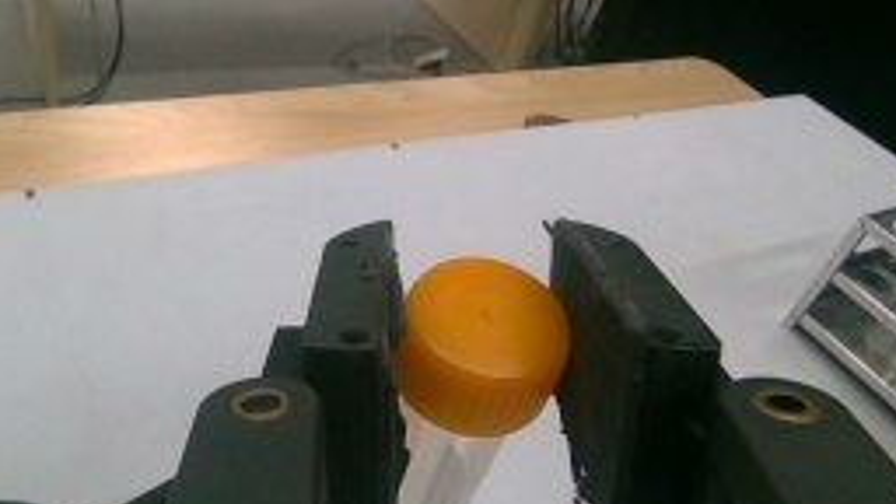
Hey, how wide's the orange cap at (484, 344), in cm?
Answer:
2.1
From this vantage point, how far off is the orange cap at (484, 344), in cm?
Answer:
9.7
